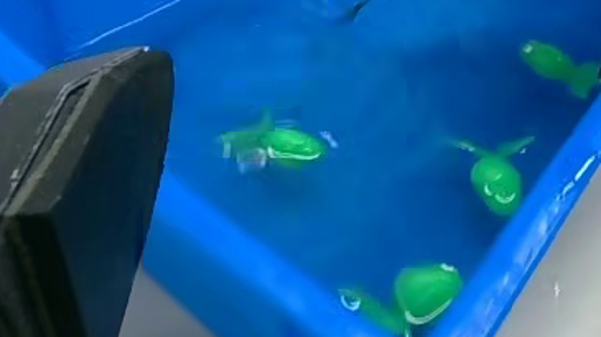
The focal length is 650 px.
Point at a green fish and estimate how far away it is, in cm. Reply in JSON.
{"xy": [545, 60], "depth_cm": 26.8}
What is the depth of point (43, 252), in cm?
5.8
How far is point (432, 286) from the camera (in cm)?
18.8
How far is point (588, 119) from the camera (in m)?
0.169
